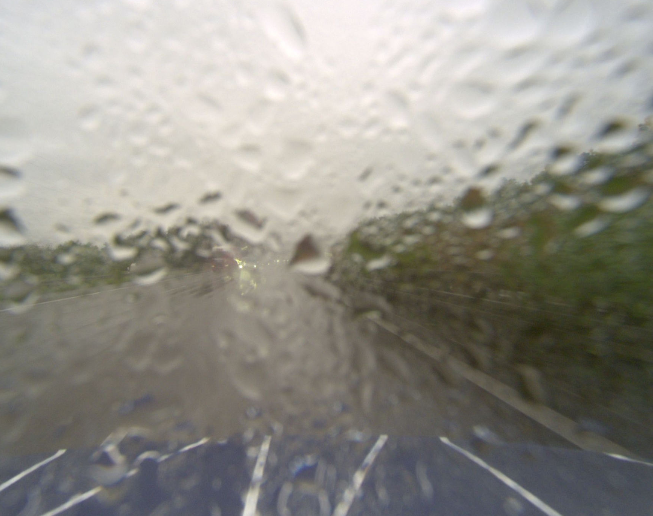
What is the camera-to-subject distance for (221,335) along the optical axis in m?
6.38

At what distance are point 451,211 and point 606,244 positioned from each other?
6622 centimetres

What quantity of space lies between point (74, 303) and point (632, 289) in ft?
54.8

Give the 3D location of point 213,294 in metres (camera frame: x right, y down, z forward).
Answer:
(-5.71, 1.80, 16.21)

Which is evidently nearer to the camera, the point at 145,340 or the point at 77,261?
the point at 145,340

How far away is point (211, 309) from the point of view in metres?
11.2

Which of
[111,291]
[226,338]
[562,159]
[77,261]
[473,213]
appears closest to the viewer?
[226,338]

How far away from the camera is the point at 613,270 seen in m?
3.92

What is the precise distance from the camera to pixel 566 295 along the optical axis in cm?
409

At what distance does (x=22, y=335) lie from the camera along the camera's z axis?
278 inches

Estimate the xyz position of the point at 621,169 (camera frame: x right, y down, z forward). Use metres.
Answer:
(24.94, -7.67, 35.16)

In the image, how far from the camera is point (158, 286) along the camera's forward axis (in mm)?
22464

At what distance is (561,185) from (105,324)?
48875 mm

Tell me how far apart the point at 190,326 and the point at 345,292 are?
8.00 metres

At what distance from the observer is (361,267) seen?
13322 mm

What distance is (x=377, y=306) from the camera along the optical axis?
10.2m

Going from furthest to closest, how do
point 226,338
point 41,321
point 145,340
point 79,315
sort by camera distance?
point 79,315
point 41,321
point 145,340
point 226,338

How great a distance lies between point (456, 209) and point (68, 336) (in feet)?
212

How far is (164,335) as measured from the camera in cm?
730

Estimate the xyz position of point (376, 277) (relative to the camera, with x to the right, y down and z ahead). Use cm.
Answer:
(140, 62, 1127)

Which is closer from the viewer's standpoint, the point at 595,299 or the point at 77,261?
the point at 595,299

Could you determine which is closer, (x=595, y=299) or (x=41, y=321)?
(x=595, y=299)

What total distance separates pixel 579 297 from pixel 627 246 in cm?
63
